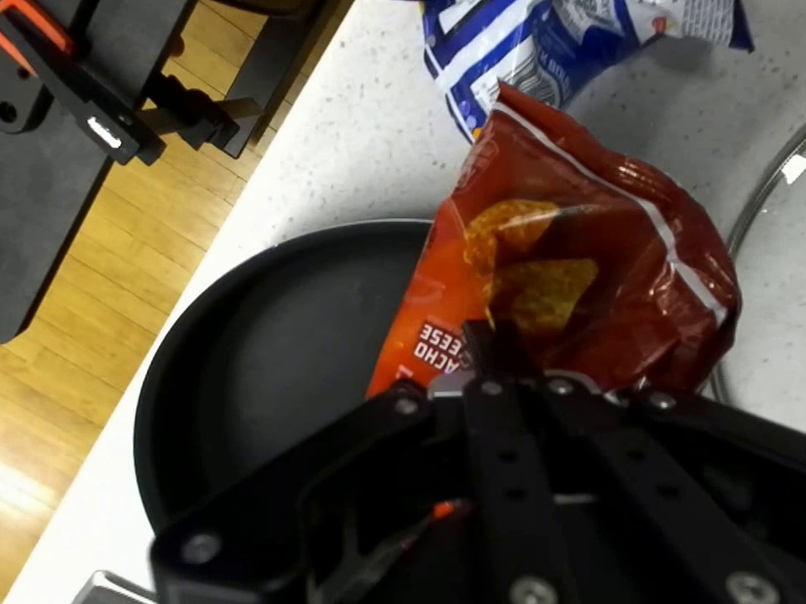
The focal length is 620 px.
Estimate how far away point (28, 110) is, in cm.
35.1
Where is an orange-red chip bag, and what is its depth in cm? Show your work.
Position in the image: (573, 250)
Edge pixels: (430, 237), (721, 354)
Span in the image = sqrt((721 - 430)^2 + (354 - 237)^2) = 314 px
True span ≈ 8.1 cm
Distance = focal length * true span / span in the image = 620 * 8.1 / 314 = 16.0 cm
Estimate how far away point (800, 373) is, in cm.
33.9
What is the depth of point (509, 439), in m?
0.103
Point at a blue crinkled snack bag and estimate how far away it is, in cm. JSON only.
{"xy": [536, 44], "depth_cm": 25.8}
